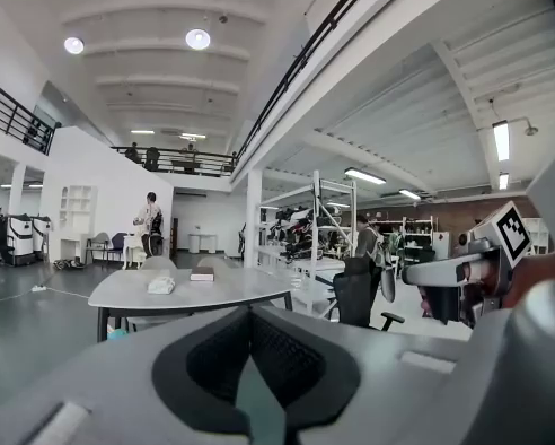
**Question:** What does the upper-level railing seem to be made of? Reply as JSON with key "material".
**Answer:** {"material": "metal"}

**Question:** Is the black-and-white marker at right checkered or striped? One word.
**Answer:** Checkered

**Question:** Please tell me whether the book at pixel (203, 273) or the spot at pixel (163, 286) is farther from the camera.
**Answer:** the book

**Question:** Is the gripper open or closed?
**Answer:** The gripper looks open, with a gap between its black fingers.

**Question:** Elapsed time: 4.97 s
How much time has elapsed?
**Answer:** 4.97 s

